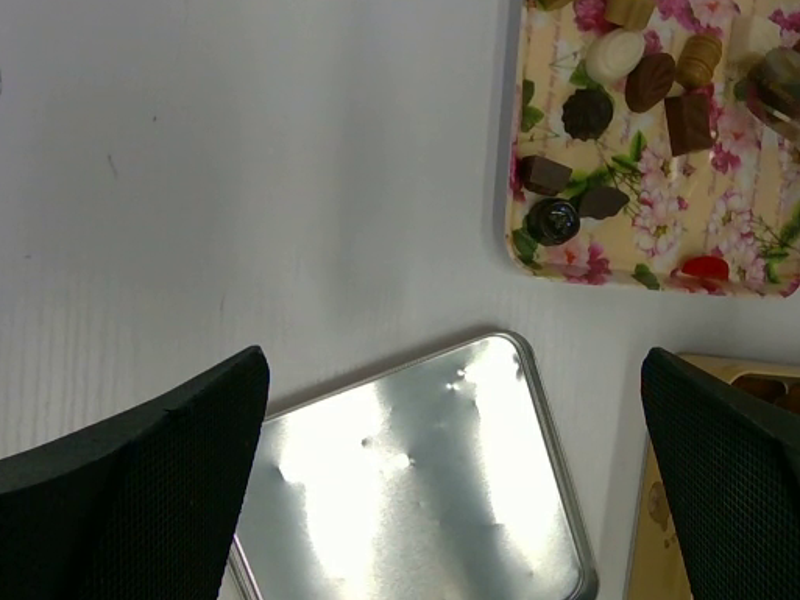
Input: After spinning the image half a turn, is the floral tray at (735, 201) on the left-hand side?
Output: yes
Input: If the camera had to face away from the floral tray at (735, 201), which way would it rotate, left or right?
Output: left
